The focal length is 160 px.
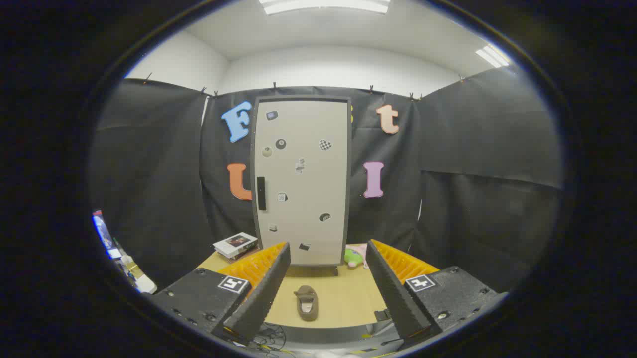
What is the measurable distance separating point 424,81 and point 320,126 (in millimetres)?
1428

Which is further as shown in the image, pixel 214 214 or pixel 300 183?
pixel 214 214

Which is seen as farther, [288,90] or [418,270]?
[288,90]

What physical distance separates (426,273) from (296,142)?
1.224ft

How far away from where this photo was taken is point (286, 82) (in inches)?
36.84

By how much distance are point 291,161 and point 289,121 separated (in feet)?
0.380

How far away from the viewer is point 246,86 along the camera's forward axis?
92.4cm

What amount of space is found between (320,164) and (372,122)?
0.688m

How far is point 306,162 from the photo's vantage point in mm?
381

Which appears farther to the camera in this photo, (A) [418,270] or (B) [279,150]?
(B) [279,150]

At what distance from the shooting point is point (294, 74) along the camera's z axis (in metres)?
0.934

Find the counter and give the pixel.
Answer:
[343,303]

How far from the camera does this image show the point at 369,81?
0.947 meters

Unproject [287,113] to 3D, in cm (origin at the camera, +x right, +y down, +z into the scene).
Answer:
(-8.8, -19.2, 36.0)

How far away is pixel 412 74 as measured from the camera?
37.20 inches

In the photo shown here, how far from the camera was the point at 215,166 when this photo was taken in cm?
87.6

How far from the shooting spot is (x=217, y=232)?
3.089 feet

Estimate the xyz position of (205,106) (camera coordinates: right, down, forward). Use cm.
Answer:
(-85.6, -61.8, 79.0)
